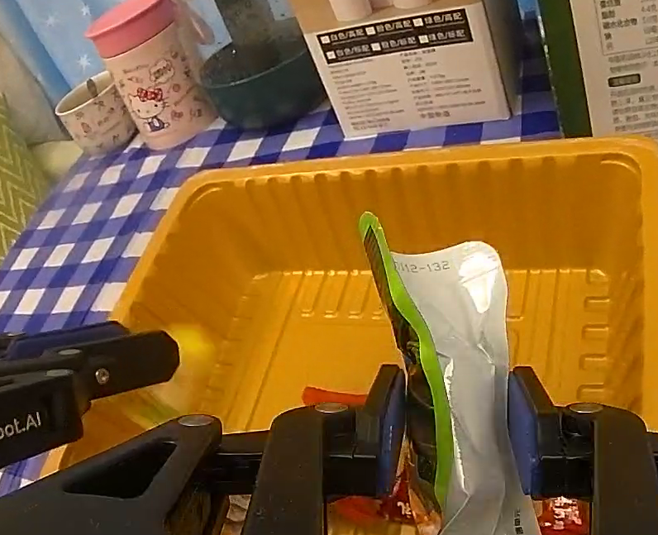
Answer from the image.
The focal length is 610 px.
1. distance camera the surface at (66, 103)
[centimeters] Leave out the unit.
63.1
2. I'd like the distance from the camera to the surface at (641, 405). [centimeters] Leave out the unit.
18.1
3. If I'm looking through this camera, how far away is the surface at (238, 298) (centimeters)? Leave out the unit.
37.5
